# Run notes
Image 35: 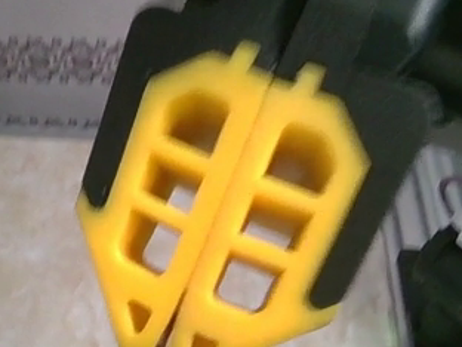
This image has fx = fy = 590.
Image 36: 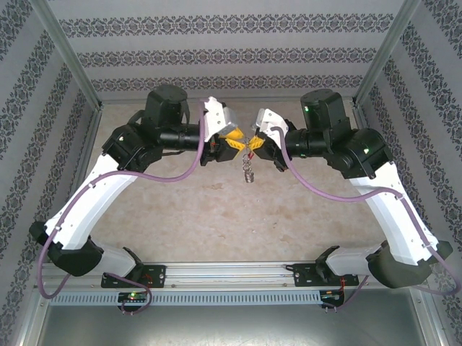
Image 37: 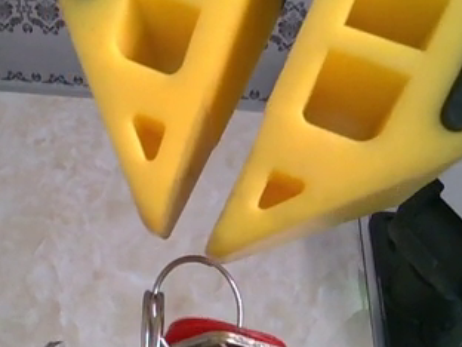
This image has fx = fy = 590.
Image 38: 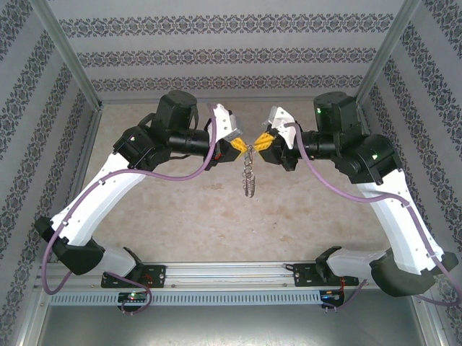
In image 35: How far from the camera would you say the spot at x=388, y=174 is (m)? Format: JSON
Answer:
{"result_m": 0.098}
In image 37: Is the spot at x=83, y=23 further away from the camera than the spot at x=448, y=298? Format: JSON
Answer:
{"result": false}
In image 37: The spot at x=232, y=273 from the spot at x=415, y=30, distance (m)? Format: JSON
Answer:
{"result_m": 0.496}
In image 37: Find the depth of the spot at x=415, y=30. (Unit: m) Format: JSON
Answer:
{"result_m": 0.083}
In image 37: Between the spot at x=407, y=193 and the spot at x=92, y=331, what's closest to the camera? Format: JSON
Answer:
{"result": "spot at x=407, y=193"}
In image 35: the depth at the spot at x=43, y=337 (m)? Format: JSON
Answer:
{"result_m": 0.552}
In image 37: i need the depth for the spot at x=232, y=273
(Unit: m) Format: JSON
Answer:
{"result_m": 0.565}
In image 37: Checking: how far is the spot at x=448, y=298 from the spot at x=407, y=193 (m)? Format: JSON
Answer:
{"result_m": 0.407}
